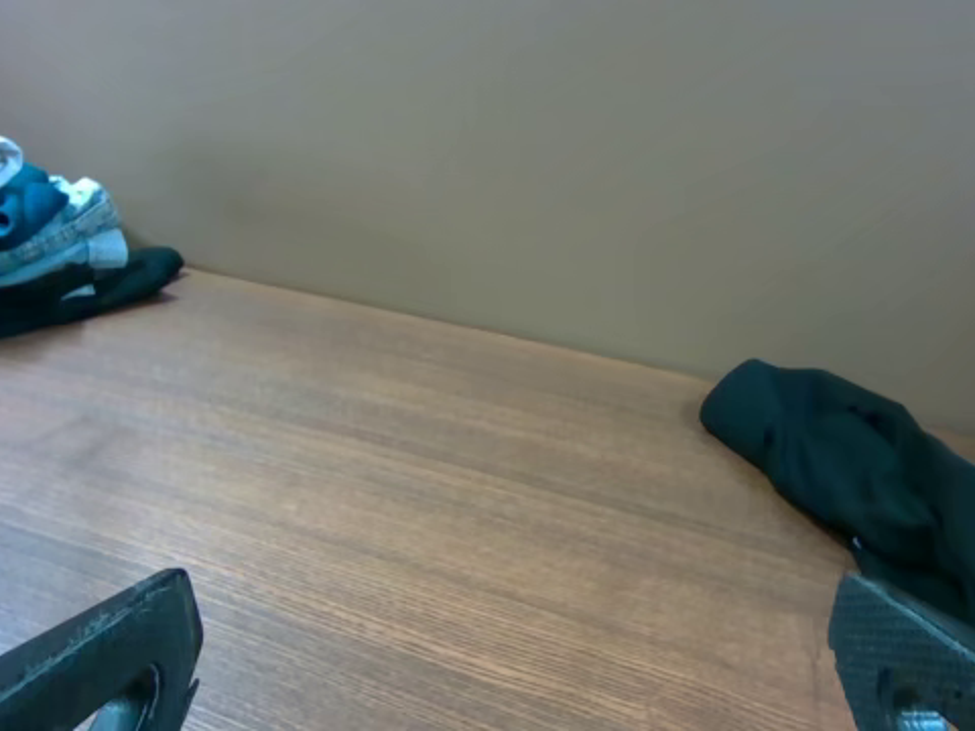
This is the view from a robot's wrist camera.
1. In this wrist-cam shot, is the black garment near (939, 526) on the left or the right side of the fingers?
Looks like right.
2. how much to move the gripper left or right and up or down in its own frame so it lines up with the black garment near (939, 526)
Move 22.7 cm to the right and 16.3 cm down.
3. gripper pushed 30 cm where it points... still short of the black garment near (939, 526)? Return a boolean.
false
